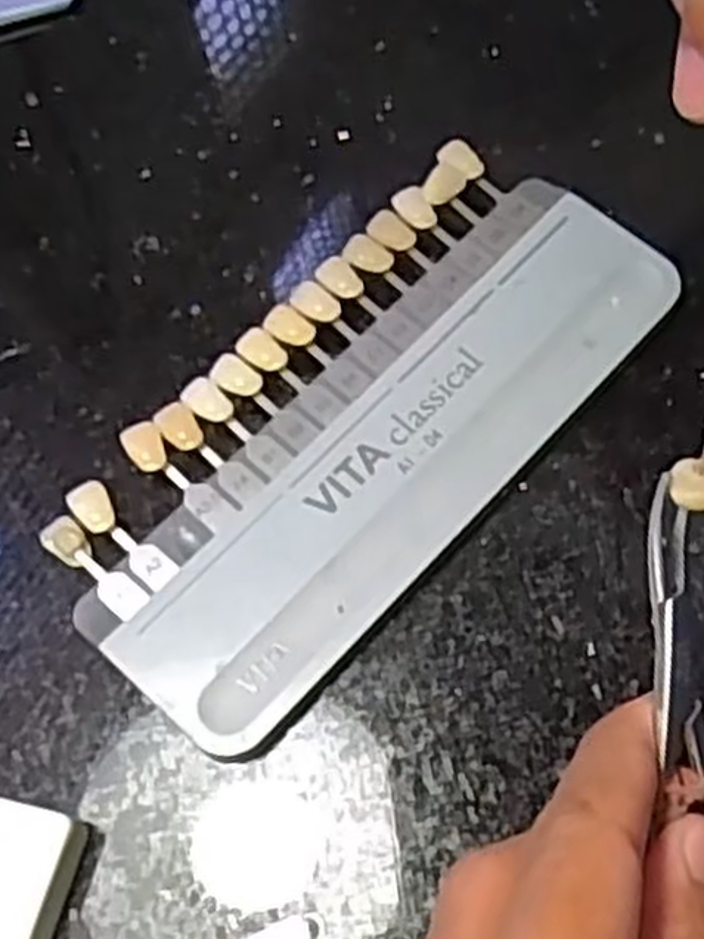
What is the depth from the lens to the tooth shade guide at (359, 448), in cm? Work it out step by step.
Edges: (573, 193), (120, 674)
Physical size across the line of sight ≈ 14.6 cm
Apparent size = √((573 − 120)² + (674 − 193)²) = 661 px
Focal length ≈ 1070 px
Depth = focal length × physical size ÷ apparent size = 1070 × 14.6 ÷ 661 = 23.6 cm
